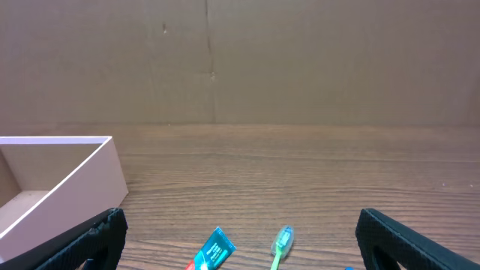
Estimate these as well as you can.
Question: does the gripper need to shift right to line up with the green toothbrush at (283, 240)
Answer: Yes

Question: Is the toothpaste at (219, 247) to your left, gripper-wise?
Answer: Yes

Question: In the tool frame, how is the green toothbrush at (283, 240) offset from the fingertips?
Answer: Right by 5.3 centimetres, then down by 15.9 centimetres, then forward by 13.4 centimetres

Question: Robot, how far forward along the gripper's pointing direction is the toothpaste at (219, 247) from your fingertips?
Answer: 13.0 centimetres

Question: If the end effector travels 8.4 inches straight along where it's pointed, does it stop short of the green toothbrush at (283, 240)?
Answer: No

